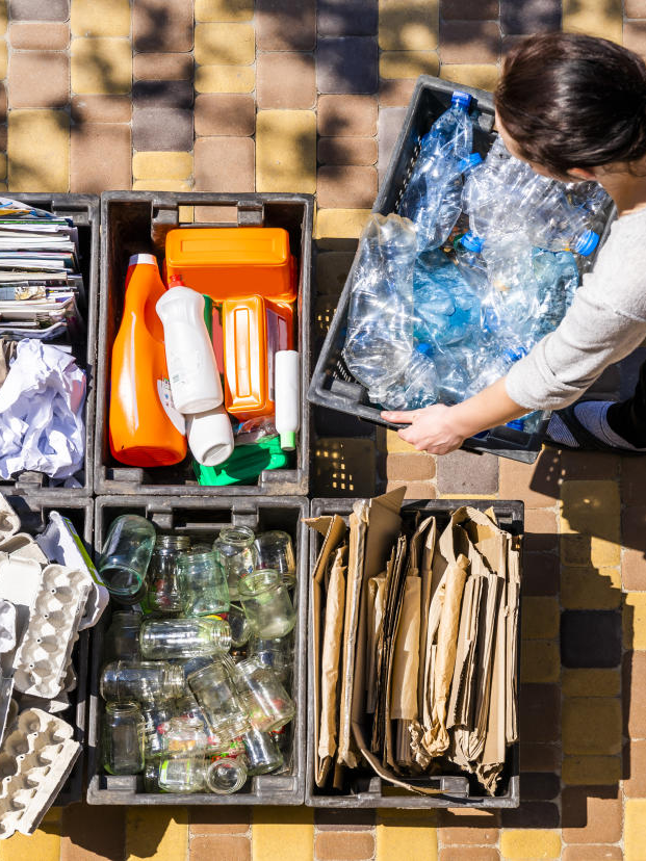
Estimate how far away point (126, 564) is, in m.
3.35
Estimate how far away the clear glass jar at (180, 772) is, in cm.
332.8
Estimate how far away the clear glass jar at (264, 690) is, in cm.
338.9
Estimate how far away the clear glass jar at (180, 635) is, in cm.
339.3
